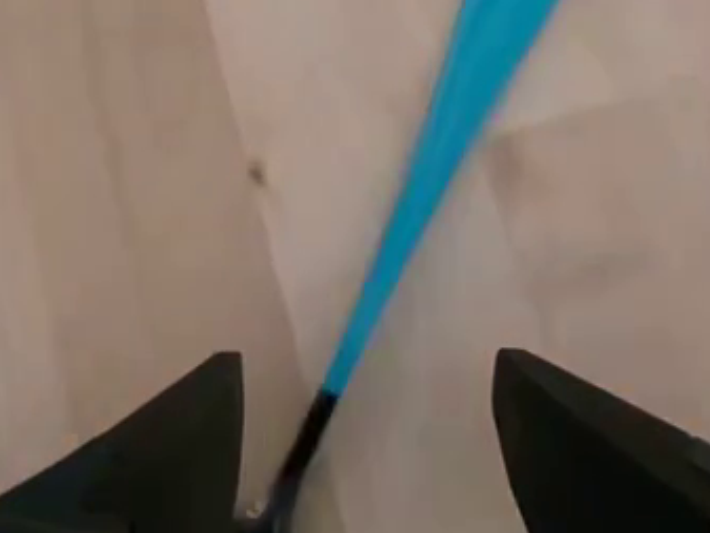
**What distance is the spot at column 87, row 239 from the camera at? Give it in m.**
0.129 m

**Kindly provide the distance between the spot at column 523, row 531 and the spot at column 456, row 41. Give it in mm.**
93 mm

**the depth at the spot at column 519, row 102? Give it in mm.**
134 mm

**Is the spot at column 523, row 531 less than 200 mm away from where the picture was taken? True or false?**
True

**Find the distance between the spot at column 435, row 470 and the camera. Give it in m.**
0.124 m

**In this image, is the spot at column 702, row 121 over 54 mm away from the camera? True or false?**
True

